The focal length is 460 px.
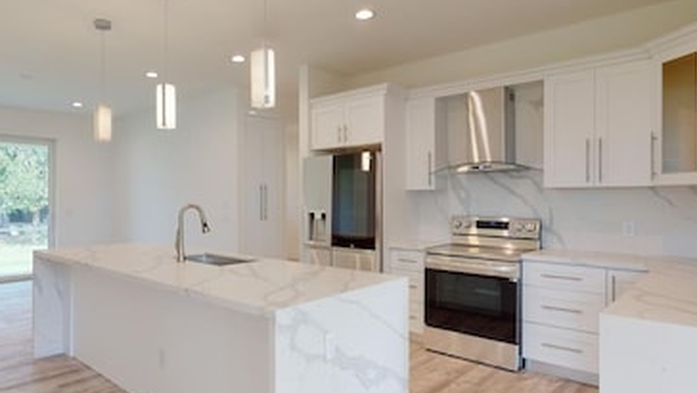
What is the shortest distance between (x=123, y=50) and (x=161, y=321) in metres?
2.68

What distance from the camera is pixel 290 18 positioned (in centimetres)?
349

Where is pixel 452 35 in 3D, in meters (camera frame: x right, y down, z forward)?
(0.81, -1.35, 4.12)

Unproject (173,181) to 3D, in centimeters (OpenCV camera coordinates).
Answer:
(-258, -22, 637)

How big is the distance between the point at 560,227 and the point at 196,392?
311cm

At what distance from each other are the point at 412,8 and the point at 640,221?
7.46ft

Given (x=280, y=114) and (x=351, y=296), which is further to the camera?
(x=280, y=114)

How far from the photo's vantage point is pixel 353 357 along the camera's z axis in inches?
82.2

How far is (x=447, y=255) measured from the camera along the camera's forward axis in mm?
3883

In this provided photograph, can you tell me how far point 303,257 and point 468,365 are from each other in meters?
1.78

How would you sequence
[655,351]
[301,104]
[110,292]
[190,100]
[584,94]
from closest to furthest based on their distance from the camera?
[655,351]
[110,292]
[584,94]
[301,104]
[190,100]

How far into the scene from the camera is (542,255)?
368 cm

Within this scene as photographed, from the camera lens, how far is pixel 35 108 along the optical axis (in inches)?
250

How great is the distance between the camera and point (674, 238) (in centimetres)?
374

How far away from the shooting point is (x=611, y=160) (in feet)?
12.1

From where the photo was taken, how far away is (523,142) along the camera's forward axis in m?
4.16

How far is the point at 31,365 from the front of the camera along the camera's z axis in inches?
126

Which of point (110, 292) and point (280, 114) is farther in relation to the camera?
point (280, 114)

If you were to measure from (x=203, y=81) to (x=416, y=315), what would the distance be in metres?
3.45

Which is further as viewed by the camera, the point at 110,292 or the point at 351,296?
the point at 110,292

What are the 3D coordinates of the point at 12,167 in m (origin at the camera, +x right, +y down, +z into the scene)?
(-5.18, -0.44, 6.30)

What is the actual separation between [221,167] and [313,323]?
4.26 metres

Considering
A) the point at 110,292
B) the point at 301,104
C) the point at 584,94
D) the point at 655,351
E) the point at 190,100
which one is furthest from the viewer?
the point at 190,100
